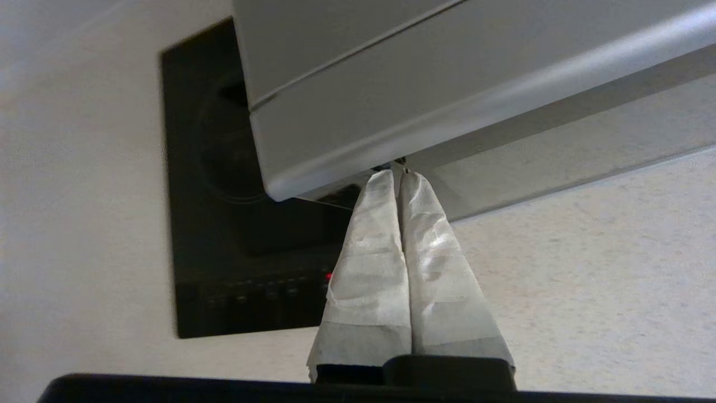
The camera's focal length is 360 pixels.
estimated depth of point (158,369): 0.491 metres
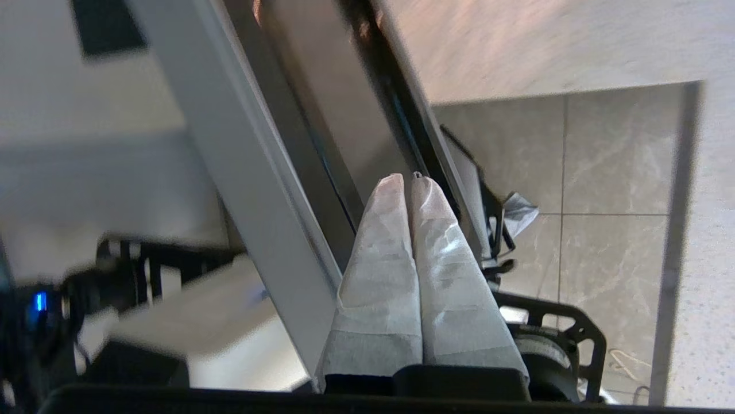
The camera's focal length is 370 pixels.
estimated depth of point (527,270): 1.180 metres
